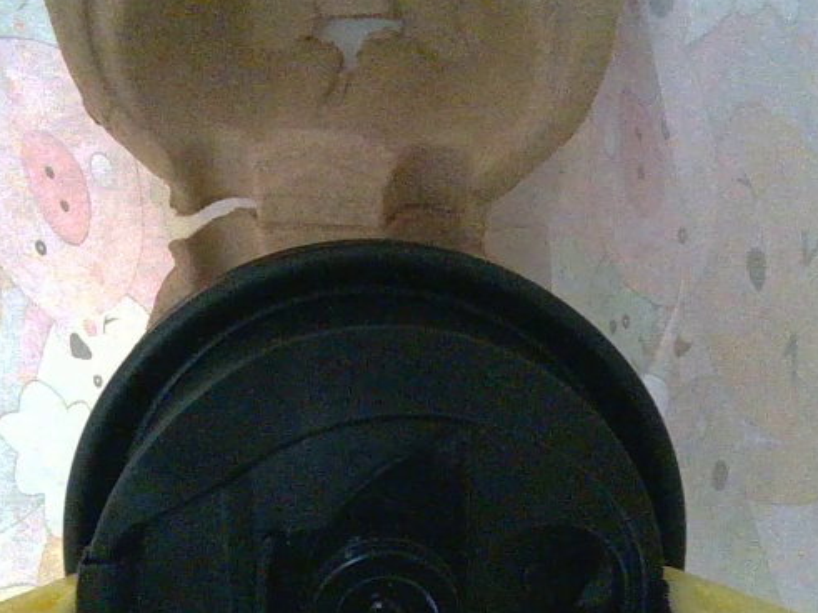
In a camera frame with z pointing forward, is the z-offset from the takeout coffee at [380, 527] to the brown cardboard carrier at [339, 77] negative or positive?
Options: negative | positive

positive

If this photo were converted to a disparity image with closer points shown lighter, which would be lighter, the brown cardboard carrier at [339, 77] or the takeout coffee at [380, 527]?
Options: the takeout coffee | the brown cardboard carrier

the takeout coffee

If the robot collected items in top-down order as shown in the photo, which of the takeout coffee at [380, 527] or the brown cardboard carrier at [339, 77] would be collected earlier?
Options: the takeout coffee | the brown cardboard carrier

the brown cardboard carrier

